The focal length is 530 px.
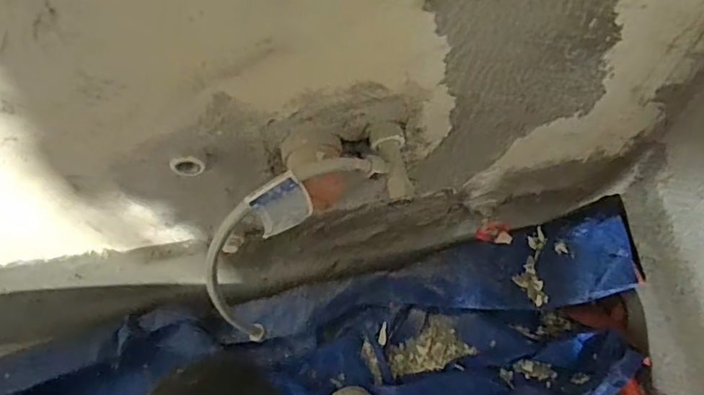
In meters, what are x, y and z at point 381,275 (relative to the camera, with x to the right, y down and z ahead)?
(0.049, 0.127, 0.862)

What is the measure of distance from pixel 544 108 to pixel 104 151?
1.544 ft

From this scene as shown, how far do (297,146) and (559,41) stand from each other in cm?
27.3

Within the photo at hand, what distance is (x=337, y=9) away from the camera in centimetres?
41.8

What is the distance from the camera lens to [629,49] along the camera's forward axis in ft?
1.743

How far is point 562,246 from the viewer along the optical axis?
2.789ft

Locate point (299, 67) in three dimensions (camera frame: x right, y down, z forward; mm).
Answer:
(-46, -115, 471)

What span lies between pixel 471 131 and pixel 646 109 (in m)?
0.222

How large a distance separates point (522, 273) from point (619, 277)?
0.142m

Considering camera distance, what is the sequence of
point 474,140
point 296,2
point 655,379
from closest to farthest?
point 296,2
point 474,140
point 655,379

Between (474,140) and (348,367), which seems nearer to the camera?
(474,140)

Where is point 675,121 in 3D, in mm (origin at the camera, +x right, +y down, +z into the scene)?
(397, -93, 652)

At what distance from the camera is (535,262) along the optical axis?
0.867 m

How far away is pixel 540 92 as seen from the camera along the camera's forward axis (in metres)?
0.571

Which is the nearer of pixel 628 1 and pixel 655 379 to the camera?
pixel 628 1

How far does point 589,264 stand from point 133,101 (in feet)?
2.285

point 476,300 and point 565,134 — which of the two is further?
point 476,300

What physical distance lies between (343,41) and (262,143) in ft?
0.543

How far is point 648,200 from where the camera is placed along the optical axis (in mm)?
753

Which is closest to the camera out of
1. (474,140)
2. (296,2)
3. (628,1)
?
(296,2)

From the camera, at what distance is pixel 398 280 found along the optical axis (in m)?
0.867

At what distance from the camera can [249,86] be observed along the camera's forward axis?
484 millimetres

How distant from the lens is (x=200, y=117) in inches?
20.07
